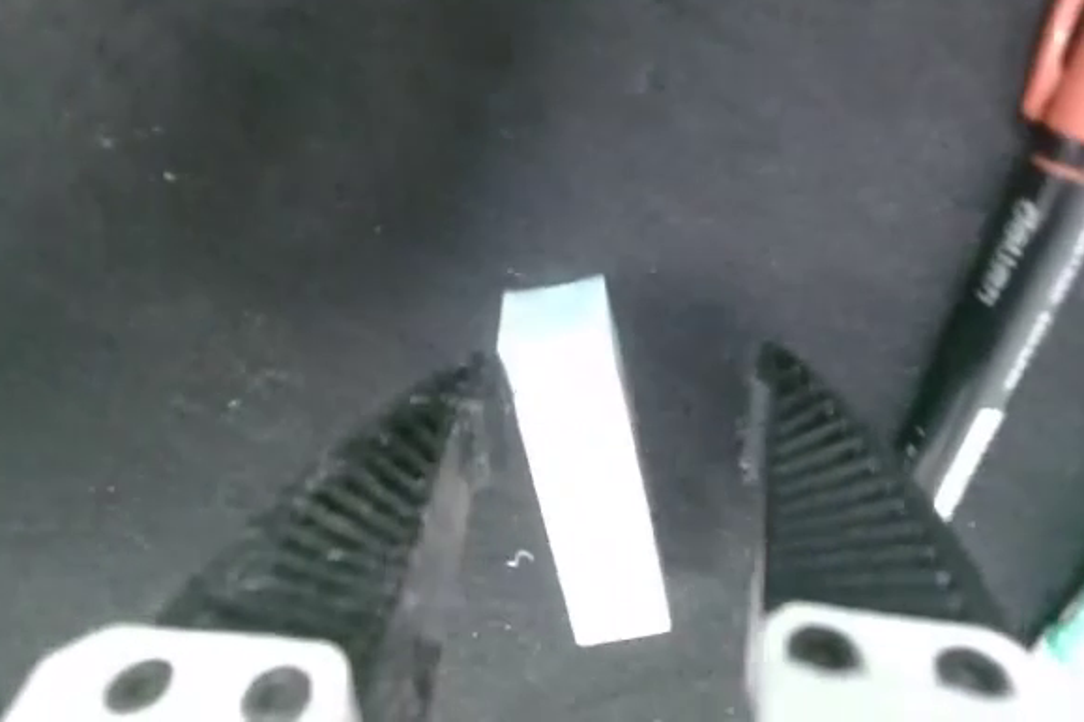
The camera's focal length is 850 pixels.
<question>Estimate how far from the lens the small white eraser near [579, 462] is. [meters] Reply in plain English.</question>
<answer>Looking through the camera, the small white eraser near [579, 462] is about 0.121 m away.</answer>
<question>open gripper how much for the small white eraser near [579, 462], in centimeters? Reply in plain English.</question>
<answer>Measured across, the small white eraser near [579, 462] comes to 1.5 cm.</answer>
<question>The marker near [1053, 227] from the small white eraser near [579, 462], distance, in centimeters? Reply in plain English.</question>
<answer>The distance from the marker near [1053, 227] to the small white eraser near [579, 462] is 6.9 cm.</answer>
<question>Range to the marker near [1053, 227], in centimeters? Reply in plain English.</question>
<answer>In camera coordinates, the marker near [1053, 227] has a depth of 10.7 cm.</answer>
